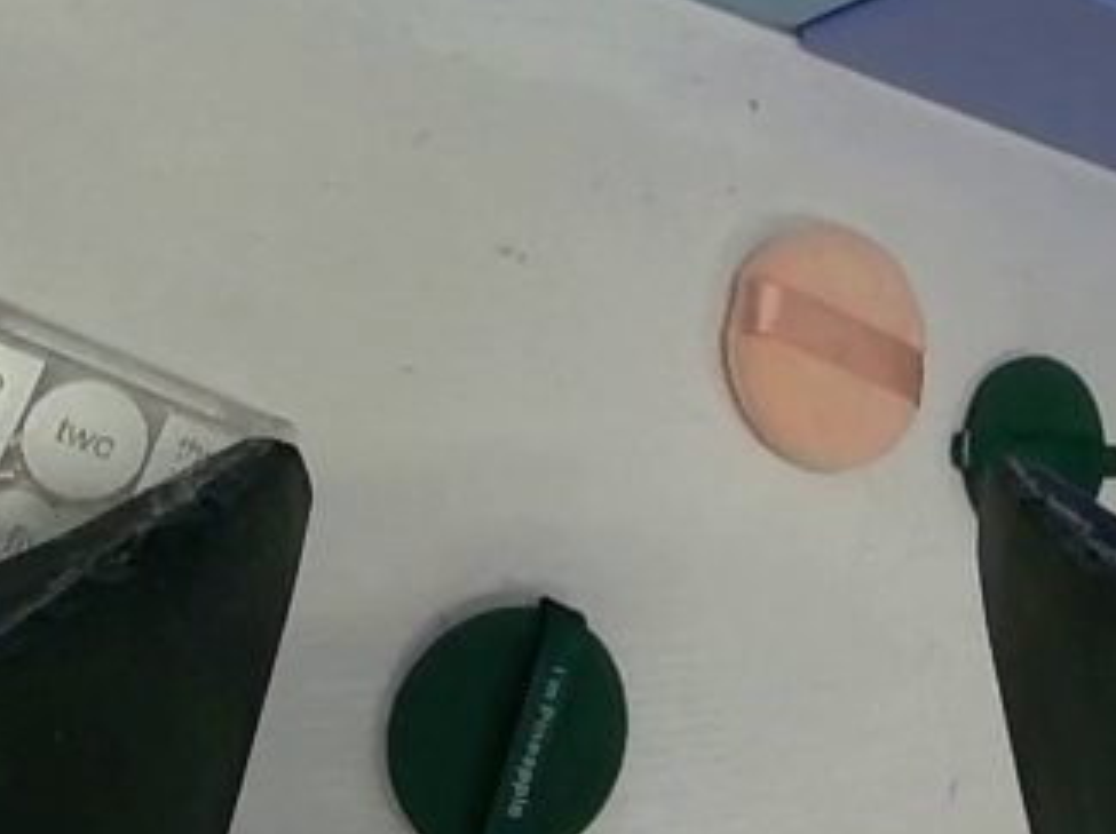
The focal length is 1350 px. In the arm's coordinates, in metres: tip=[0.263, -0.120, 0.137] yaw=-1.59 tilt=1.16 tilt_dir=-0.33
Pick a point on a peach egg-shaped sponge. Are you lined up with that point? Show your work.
Peach egg-shaped sponge: pixel (829, 320)
Going straight down, the gripper lands at: (262, 517)
Offset right in the image: about 0.127 m
Offset up in the image: about 0.050 m
Image right, in the arm's axes = (cos(yaw), sin(yaw)) = (cos(-1.59), sin(-1.59)) = (-0.019, -1.000)
Image up, in the arm's axes = (-sin(yaw), cos(yaw)) = (1.000, -0.019)
Move = offset right * image right + offset up * image up = 0.127 * (-0.019, -1.000) + 0.050 * (1.000, -0.019) = (0.048, -0.128) m
Goal = tip + move = (0.263, -0.120) + (0.048, -0.128) = (0.311, -0.248) m
Distance to move = sqrt(0.048^2 + (-0.128)^2) = 0.137 m
Lined up (within 0.02 m)? 0.137 >= 0.02, so no
